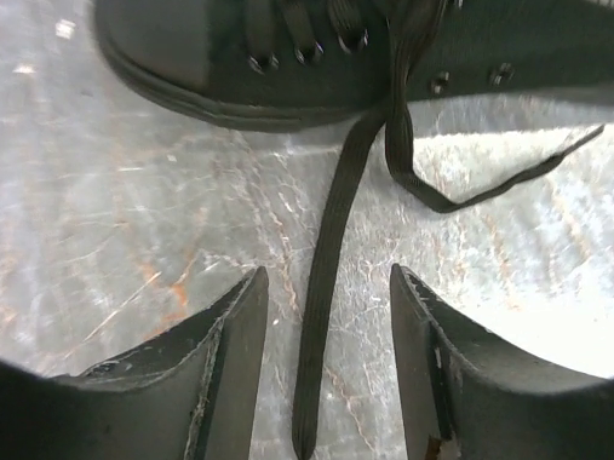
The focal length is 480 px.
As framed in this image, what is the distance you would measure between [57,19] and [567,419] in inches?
10.16

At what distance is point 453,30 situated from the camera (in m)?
0.150

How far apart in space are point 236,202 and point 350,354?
8.3 centimetres

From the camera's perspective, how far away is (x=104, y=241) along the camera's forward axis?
8.68 inches

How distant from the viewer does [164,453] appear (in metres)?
0.062

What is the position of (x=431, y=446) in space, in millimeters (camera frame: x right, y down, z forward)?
(23, 40, 88)

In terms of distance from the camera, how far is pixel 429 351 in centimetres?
9.0

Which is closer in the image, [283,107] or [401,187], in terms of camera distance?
[283,107]

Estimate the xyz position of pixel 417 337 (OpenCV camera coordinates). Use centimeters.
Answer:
(2.4, 2.4, 10.4)

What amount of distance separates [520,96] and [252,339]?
15.5 cm

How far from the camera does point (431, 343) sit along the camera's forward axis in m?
0.091

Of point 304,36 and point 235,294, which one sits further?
point 304,36

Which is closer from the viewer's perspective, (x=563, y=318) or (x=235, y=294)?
(x=235, y=294)

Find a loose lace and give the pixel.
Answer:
(325, 230)

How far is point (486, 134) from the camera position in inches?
7.81

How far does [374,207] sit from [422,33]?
0.076 meters

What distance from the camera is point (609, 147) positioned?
7.54 inches

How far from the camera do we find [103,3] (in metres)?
0.173
